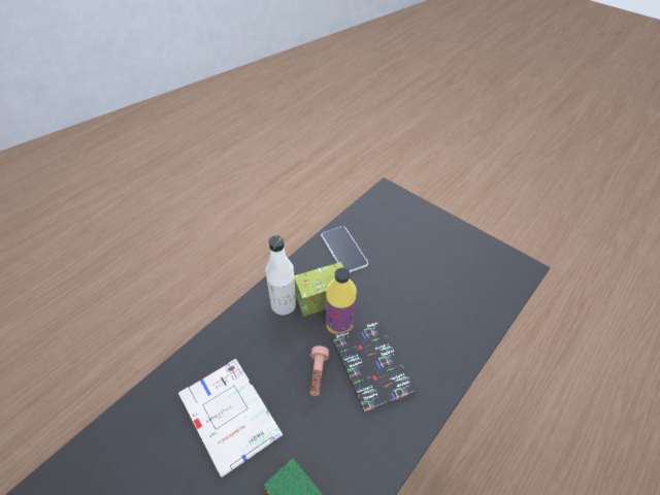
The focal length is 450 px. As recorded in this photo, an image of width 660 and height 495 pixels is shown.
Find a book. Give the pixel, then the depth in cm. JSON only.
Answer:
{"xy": [229, 417], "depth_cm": 88.8}

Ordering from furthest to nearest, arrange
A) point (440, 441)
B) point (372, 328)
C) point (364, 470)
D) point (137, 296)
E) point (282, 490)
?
point (137, 296) > point (440, 441) > point (372, 328) > point (364, 470) > point (282, 490)

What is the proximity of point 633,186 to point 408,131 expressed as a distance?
125.5cm

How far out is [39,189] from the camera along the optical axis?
7.654 feet

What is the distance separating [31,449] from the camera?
150.9cm

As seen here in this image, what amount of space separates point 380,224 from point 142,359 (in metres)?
1.103

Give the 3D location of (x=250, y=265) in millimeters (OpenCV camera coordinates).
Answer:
(-363, 82, 2027)

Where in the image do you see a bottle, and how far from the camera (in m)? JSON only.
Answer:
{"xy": [340, 302], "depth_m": 0.918}

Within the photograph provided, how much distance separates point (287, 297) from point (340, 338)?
0.498ft

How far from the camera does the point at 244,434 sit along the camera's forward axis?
2.845 feet

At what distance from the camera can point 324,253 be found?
46.35 inches

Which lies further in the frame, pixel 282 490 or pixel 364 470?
pixel 364 470

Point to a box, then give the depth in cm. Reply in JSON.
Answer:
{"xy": [314, 288], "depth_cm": 101.0}

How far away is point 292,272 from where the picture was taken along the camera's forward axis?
96.2cm

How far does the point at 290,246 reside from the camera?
6.895 feet

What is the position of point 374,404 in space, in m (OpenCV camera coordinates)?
(0.091, 0.319, 0.906)

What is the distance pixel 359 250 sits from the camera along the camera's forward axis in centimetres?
117.5

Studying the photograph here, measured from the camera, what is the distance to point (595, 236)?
2171mm

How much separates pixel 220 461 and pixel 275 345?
0.258m

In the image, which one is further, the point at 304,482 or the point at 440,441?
the point at 440,441
